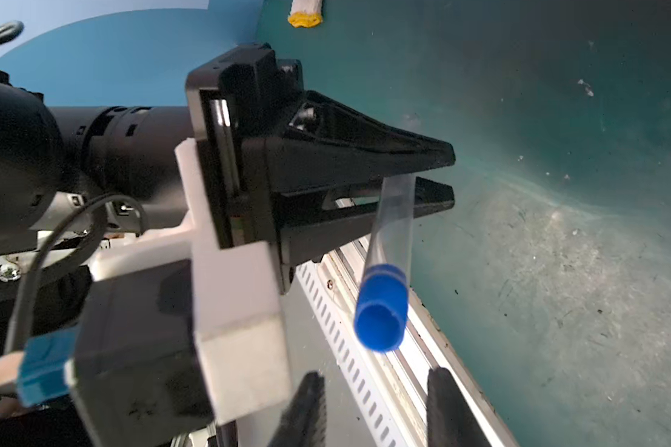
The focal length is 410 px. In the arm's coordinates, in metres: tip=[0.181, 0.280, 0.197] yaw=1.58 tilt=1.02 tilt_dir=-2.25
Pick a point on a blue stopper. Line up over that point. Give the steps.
Blue stopper: pixel (380, 315)
Where the gripper would land: (652, 300)
Gap right in the image ~ -0.005 m
Gap up in the image ~ 0.016 m (as if seen from straight overhead; perspective puts the point's pixel below the landing spot)
Image right, in the arm's axes = (cos(yaw), sin(yaw)) = (cos(1.58), sin(1.58)) = (-0.009, 1.000)
Image up, in the arm's axes = (-sin(yaw), cos(yaw)) = (-1.000, -0.009)
Move = gap right * image right + gap up * image up = -0.005 * (-0.009, 1.000) + 0.016 * (-1.000, -0.009) = (-0.016, -0.005) m
Target = tip + move = (0.181, 0.280) + (-0.016, -0.005) = (0.165, 0.275) m
Distance to move = sqrt((-0.016)**2 + (-0.005)**2) = 0.017 m
Already lined up (within 0.02 m)? 0.017 < 0.02, so yes
